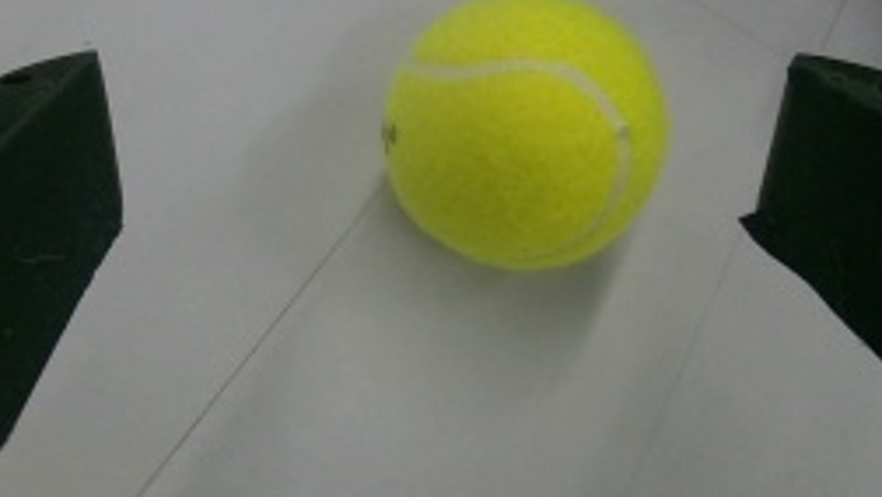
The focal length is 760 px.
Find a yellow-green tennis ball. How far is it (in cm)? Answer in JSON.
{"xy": [526, 124], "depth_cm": 15.3}
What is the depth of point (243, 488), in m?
0.164
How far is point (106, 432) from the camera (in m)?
0.164
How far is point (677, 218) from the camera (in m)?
0.221
